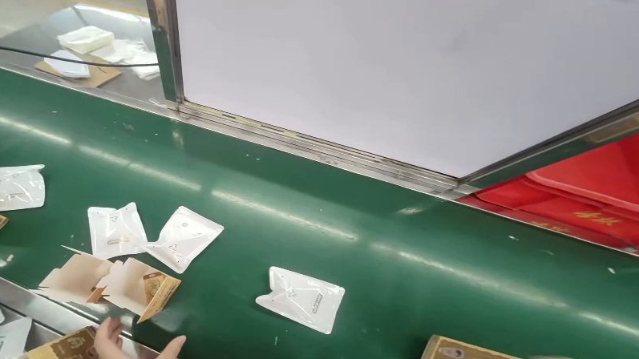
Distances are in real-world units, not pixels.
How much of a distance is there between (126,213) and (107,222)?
4.2 centimetres

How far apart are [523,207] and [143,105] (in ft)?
3.429

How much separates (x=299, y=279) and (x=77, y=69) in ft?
3.181

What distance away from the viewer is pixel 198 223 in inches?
17.23

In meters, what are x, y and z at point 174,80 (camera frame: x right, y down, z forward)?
(-0.336, -0.325, 0.567)

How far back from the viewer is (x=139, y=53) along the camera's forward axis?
0.779 metres

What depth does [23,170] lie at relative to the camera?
14.20 inches

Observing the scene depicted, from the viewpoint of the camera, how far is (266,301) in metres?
0.417

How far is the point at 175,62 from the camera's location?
1.734 feet

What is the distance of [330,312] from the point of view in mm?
468

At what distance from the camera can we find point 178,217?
42.6cm

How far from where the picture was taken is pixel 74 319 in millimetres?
279

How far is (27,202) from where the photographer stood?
0.348m

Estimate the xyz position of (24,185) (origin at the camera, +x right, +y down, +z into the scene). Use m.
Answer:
(-0.601, 0.006, 0.353)

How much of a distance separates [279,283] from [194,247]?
0.174m

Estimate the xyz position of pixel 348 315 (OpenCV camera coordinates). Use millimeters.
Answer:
(51, 324, 483)
